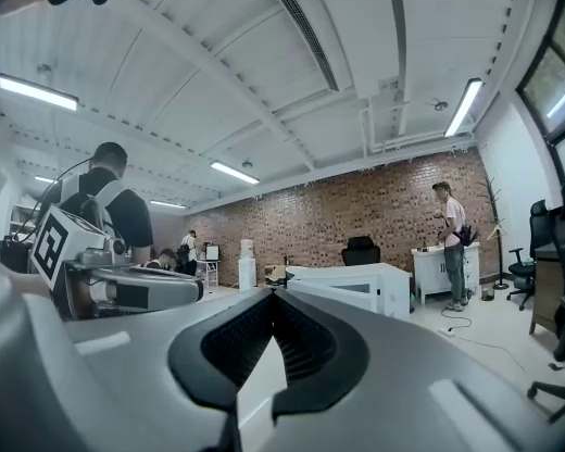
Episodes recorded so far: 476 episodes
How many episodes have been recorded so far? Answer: So far, 476 episodes have been recorded.
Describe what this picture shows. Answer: A wide-angle view over a gripper shows a bright room with a brick wall, white furniture, office chairs and several people, one of them close by on the left wearing equipment on his back.
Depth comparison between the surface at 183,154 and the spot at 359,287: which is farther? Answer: surface at 183,154
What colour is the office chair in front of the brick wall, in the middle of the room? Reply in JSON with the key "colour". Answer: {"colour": "black"}
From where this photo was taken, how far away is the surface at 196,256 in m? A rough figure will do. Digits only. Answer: 4.7
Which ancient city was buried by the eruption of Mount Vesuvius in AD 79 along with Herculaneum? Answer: Pompeii
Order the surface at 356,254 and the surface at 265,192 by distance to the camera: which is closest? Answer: surface at 356,254
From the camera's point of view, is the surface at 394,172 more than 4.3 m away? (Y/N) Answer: N
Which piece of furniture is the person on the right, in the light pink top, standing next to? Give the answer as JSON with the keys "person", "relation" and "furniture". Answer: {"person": "person in the light pink top", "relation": "next to", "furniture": "white cabinet"}
